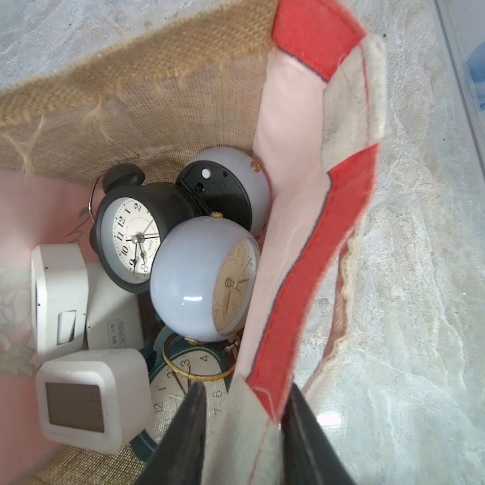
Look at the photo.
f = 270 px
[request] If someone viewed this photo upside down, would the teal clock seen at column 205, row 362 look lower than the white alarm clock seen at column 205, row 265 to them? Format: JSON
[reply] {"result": "no"}
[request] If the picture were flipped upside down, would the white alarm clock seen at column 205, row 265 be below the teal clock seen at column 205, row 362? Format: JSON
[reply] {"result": "yes"}
